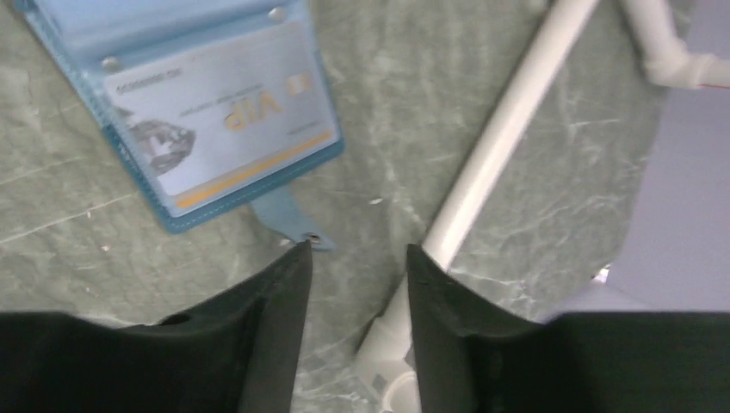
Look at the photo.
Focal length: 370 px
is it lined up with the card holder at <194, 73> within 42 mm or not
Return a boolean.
False

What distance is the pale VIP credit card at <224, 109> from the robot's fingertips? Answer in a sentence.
The straight-line distance between the gripper tips and the pale VIP credit card at <224, 109> is 88 mm.

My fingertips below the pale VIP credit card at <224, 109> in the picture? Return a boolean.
True.

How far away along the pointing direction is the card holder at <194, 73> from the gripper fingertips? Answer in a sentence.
The card holder at <194, 73> lies ahead of the gripper tips, along the gripper axis, by 59 mm.

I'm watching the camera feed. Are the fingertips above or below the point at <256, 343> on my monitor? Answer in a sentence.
The fingertips appear above the point at <256, 343> in the 2D image.

